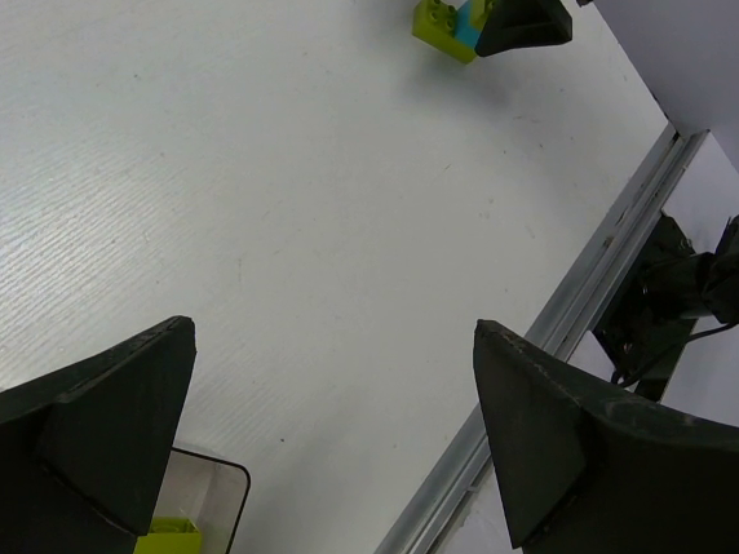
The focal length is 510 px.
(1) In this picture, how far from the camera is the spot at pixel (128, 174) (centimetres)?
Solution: About 30.6 cm.
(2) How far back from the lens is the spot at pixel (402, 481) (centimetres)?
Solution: Its depth is about 36.6 cm.
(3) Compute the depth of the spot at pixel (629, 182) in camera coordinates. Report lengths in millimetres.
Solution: About 580 mm from the camera.
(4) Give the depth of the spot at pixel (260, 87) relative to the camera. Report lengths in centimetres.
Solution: 36.3 cm.
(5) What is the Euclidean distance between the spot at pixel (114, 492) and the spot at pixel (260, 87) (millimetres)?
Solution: It comes to 321 mm.
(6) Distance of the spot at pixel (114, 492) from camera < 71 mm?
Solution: no
